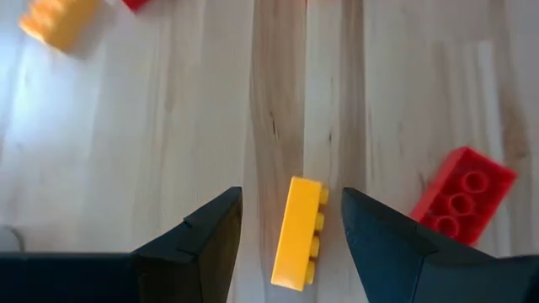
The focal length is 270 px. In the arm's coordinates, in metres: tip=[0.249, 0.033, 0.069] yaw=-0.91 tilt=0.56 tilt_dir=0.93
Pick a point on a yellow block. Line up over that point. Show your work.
Yellow block: at (299, 233)
Where the gripper would land: (304, 202)
Offset right in the image ≈ -0.004 m
Offset up in the image ≈ -0.018 m
Image right, in the arm's axes = (cos(yaw), sin(yaw)) = (cos(-0.91), sin(-0.91)) = (0.614, -0.790)
Image up, in the arm's axes = (-sin(yaw), cos(yaw)) = (0.790, 0.614)
Move = offset right × image right + offset up × image up = -0.004 × (0.614, -0.790) + (-0.018) × (0.790, 0.614) = (-0.017, -0.008) m
New position = tip + move = (0.249, 0.033) + (-0.017, -0.008) = (0.232, 0.025) m
Distance to move = √((-0.017)² + (-0.008)²) = 0.019 m
Lined up already (within 0.02 m)? 0.019 < 0.02, so yes
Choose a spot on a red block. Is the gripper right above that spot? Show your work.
Red block: at (462, 194)
Where the gripper would land: (304, 202)
Offset right in the image ≈ 0.093 m
Offset up in the image ≈ 0.005 m
Image right, in the arm's axes = (cos(yaw), sin(yaw)) = (cos(-0.91), sin(-0.91)) = (0.614, -0.790)
Image up, in the arm's axes = (-sin(yaw), cos(yaw)) = (0.790, 0.614)
Move = offset right × image right + offset up × image up = 0.093 × (0.614, -0.790) + 0.005 × (0.790, 0.614) = (0.061, -0.070) m
New position = tip + move = (0.249, 0.033) + (0.061, -0.070) = (0.310, -0.037) m
Distance to move = √(0.061² + (-0.070)²) = 0.093 m
Lined up (within 0.02 m)? 0.093 ≥ 0.02, so no
